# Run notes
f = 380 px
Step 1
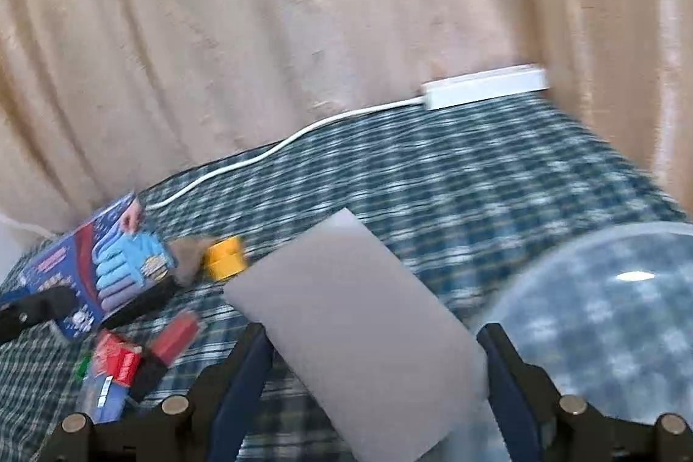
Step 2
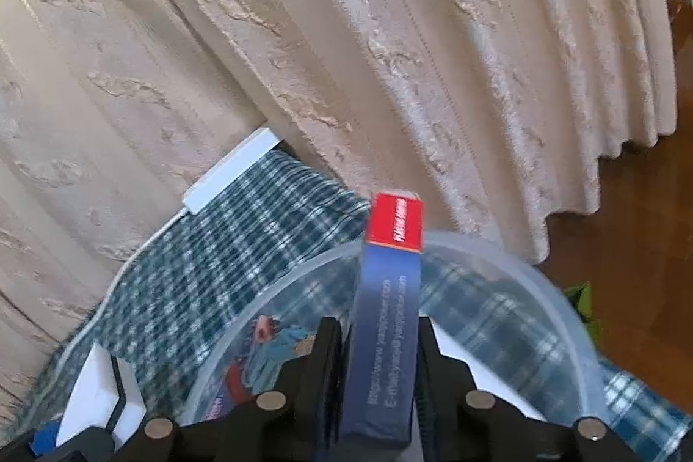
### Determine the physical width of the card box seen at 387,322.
18mm.

